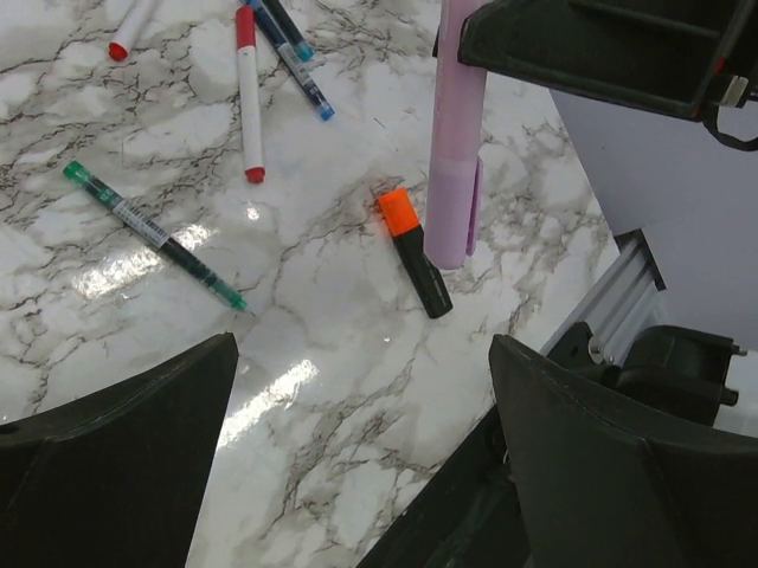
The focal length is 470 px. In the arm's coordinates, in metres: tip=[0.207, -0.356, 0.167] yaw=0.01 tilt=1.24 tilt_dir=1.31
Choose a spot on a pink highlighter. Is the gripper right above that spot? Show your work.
Pink highlighter: pixel (456, 180)
Going straight down, the gripper lands at: (213, 378)
Gap right in the image ~ 0.028 m
Gap up in the image ~ 0.061 m
Image right, in the arm's axes = (cos(yaw), sin(yaw)) = (cos(0.01), sin(0.01)) = (1.000, 0.010)
Image up, in the arm's axes = (-sin(yaw), cos(yaw)) = (-0.010, 1.000)
Move = gap right * image right + gap up * image up = 0.028 * (1.000, 0.010) + 0.061 * (-0.010, 1.000) = (0.027, 0.061) m
Goal = tip + move = (0.207, -0.356) + (0.027, 0.061) = (0.234, -0.295) m
Distance to move = sqrt(0.027**2 + 0.061**2) = 0.067 m
Lined up (within 0.02 m)? 0.067 >= 0.02, so no
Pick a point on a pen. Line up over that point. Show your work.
Pen: pixel (75, 170)
Going straight down, the gripper lands at: (213, 378)
Gap right in the image ~ -0.083 m
Gap up in the image ~ 0.100 m
Image right, in the arm's axes = (cos(yaw), sin(yaw)) = (cos(0.01), sin(0.01)) = (1.000, 0.010)
Image up, in the arm's axes = (-sin(yaw), cos(yaw)) = (-0.010, 1.000)
Move = gap right * image right + gap up * image up = -0.083 * (1.000, 0.010) + 0.100 * (-0.010, 1.000) = (-0.084, 0.099) m
Goal = tip + move = (0.207, -0.356) + (-0.084, 0.099) = (0.123, -0.257) m
Distance to move = sqrt((-0.084)**2 + 0.099**2) = 0.130 m
Already lined up (within 0.02 m)? 0.130 >= 0.02, so no
